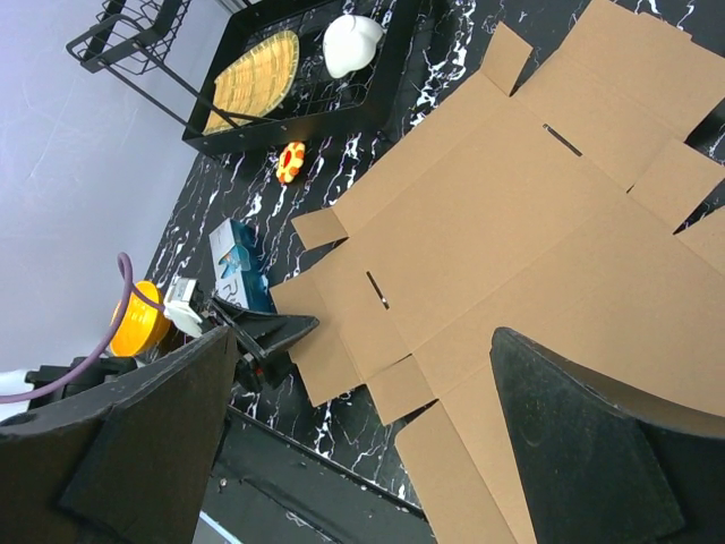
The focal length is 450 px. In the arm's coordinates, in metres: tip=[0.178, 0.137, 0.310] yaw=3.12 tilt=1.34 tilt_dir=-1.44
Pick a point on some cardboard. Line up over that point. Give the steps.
Cardboard: at (489, 223)
Spot straight below the gripper: (557, 419)
Error right in the image ~ -0.032 m
Error up in the image ~ 0.201 m
Image right, in the arm's axes = (cos(yaw), sin(yaw)) = (cos(3.12), sin(3.12)) = (-1.000, 0.022)
Image up, in the arm's axes = (-sin(yaw), cos(yaw)) = (-0.022, -1.000)
Move = error right * image right + error up * image up = -0.032 * (-1.000, 0.022) + 0.201 * (-0.022, -1.000) = (0.028, -0.202) m
New position = tip + move = (0.178, 0.137) + (0.028, -0.202) = (0.206, -0.065) m
Distance to move = sqrt(0.028**2 + (-0.202)**2) = 0.204 m
Lined up to begin with (within 0.02 m)? 0.204 >= 0.02, so no
